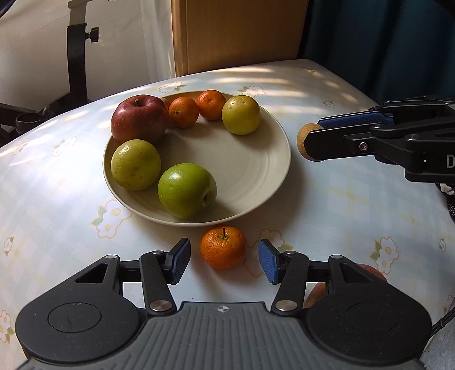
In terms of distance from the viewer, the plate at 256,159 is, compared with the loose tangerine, farther.
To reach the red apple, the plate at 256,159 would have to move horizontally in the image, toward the left.
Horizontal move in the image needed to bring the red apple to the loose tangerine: right.
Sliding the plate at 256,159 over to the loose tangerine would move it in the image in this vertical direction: down.
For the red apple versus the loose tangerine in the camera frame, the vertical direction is up.
